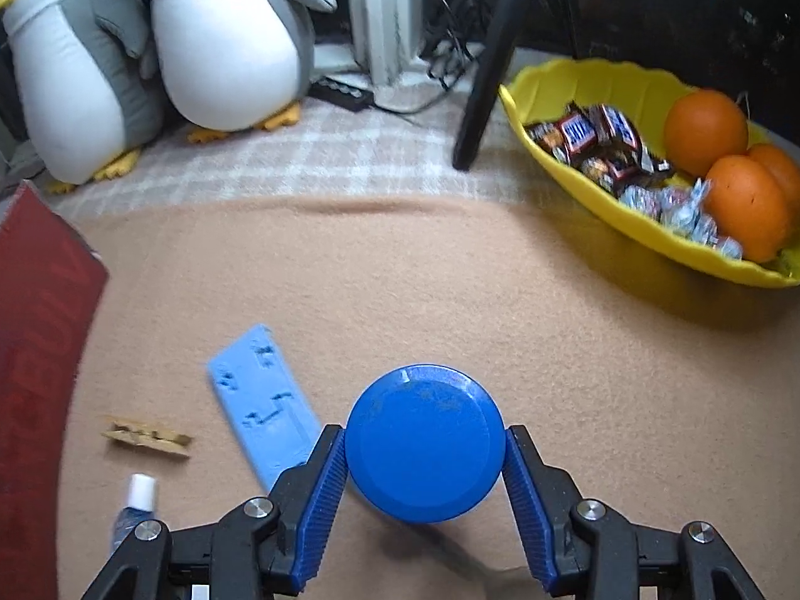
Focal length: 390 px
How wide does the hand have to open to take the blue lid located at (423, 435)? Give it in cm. 4.8 cm
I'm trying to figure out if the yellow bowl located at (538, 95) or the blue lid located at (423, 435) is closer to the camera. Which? the blue lid
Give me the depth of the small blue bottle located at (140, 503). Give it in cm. 13.8 cm
